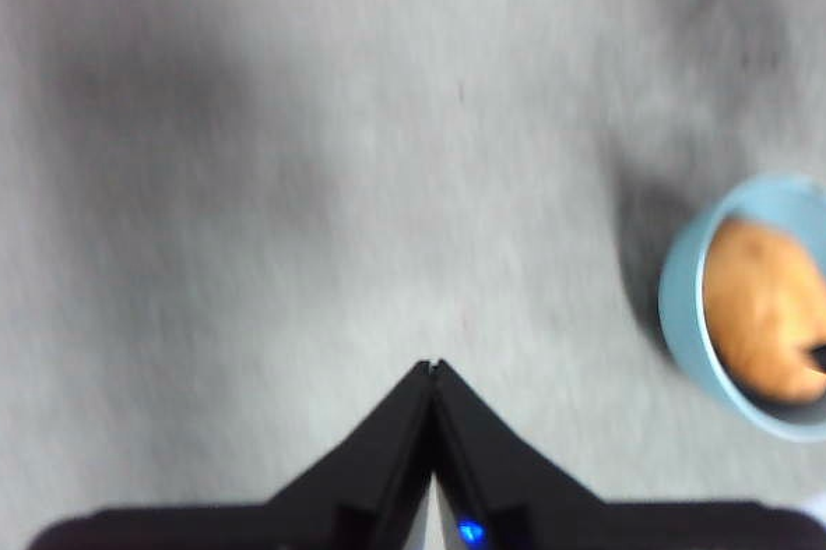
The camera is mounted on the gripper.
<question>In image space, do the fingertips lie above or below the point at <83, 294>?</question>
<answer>below</answer>
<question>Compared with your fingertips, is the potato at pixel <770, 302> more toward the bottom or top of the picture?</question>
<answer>top</answer>
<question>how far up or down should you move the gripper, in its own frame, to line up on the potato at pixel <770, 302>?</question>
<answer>down 0.053 m</answer>
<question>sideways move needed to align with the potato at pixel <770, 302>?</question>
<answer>right 0.156 m</answer>
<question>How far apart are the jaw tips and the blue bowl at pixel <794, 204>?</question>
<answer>about 0.276 m</answer>
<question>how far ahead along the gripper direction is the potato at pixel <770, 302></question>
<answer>about 0.163 m</answer>
